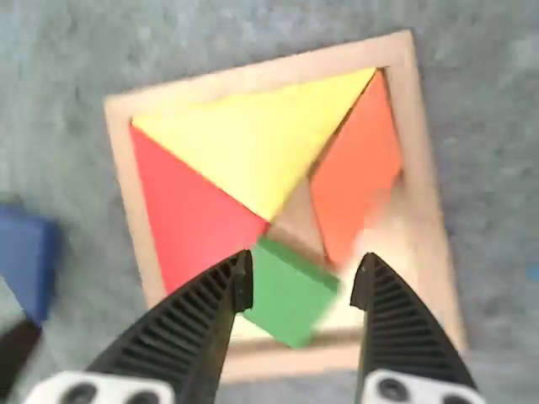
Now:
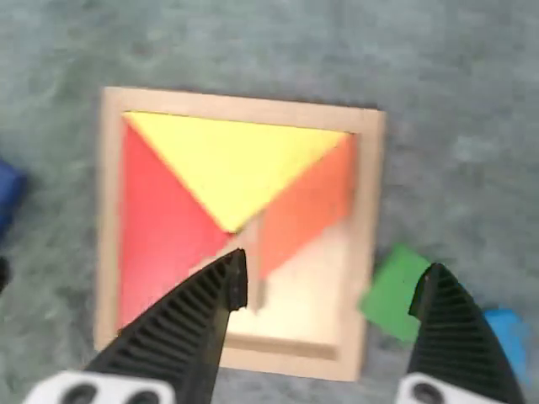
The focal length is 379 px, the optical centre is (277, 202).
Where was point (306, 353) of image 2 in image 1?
hidden
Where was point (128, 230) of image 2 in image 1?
[165, 251]
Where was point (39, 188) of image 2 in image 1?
[71, 232]
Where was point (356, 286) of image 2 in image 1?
[433, 253]
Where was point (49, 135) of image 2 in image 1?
[66, 176]
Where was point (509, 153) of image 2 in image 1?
out of view
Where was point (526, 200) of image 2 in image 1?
out of view
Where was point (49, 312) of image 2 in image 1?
hidden
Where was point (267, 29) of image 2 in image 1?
out of view
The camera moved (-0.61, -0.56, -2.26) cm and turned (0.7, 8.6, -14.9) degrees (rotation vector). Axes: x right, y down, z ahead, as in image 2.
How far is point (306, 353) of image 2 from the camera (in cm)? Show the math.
In image 1: hidden, so can't triangulate
Estimated depth ≈ 17.6 cm
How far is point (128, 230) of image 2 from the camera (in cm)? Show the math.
In image 1: (165, 251)
Lens distortion: small
Without the rotation = (165, 251) rotated by (-0.7, -8.6, 14.9) degrees = (90, 219)
Shift in x = 90 - 128 = -38 px
Pixels from centre = 90 - 277 = -187 px
Depth = (focal length · move right - pixels from centre · move ahead) / shift = (379 · (-0.61) - (-187) · (-2.26)) / (-38) = (-231.19 - 422.62) / (-38) = -653.81 / (-38) = 17.2 cm
